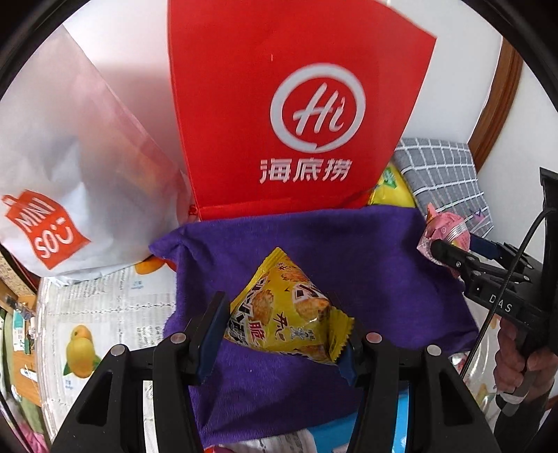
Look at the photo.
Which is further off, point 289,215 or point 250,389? point 289,215
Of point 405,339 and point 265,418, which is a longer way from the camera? point 405,339
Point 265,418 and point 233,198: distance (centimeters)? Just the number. 21.2
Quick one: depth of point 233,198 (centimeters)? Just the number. 21.3
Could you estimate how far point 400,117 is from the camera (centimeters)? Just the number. 16.4
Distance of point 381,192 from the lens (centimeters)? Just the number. 27.6
